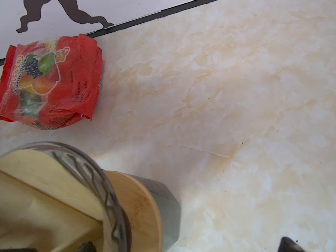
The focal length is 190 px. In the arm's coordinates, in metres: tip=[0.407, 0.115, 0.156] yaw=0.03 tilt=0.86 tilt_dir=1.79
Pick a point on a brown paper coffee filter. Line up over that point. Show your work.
Brown paper coffee filter: at (24, 192)
Spot straight below the gripper: (209, 232)
Offset right in the picture ≈ -0.094 m
Offset up in the picture ≈ 0.028 m
Picture right, in the arm's axes = (cos(yaw), sin(yaw)) = (cos(0.03), sin(0.03)) = (1.000, 0.030)
Picture up, in the arm's axes = (-sin(yaw), cos(yaw)) = (-0.030, 1.000)
Move = offset right × picture right + offset up × picture up = -0.094 × (1.000, 0.030) + 0.028 × (-0.030, 1.000) = (-0.095, 0.025) m
Goal = tip + move = (0.407, 0.115) + (-0.095, 0.025) = (0.312, 0.140) m
Distance to move = √((-0.095)² + 0.025²) = 0.098 m
Lined up before moving (within 0.02 m)? 0.098 ≥ 0.02, so no
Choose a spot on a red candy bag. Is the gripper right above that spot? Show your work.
Red candy bag: at (47, 83)
Spot straight below the gripper: (209, 232)
Offset right in the picture ≈ -0.241 m
Offset up in the picture ≈ 0.202 m
Picture right, in the arm's axes = (cos(yaw), sin(yaw)) = (cos(0.03), sin(0.03)) = (1.000, 0.030)
Picture up, in the arm's axes = (-sin(yaw), cos(yaw)) = (-0.030, 1.000)
Move = offset right × picture right + offset up × picture up = -0.241 × (1.000, 0.030) + 0.202 × (-0.030, 1.000) = (-0.247, 0.195) m
Goal = tip + move = (0.407, 0.115) + (-0.247, 0.195) = (0.160, 0.310) m
Distance to move = √((-0.247)² + 0.195²) = 0.315 m
Lined up (within 0.02 m)? 0.315 ≥ 0.02, so no
